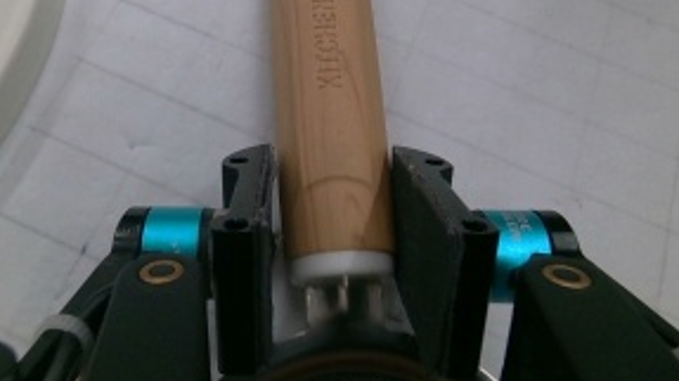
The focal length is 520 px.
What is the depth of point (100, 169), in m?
0.113
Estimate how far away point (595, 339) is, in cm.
5.5
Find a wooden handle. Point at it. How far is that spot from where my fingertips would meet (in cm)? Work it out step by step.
Where the fingertips would meet: at (325, 198), depth ≈ 11.4 cm
Wooden handle: at (327, 88), depth ≈ 9.3 cm
Ahead = object depth - fingertip depth = 9.3 - 11.4 = -2.1 cm
Right of the fingertips ≈ -0.1 cm
Down from the fingertips ≈ -2.1 cm
Total distance = sqrt(ahead^2 + right^2 + down^2) = sqrt((-2.1)^2 + (-0.1)^2 + (-2.1)^2) = 3.0 cm
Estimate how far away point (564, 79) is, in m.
0.131
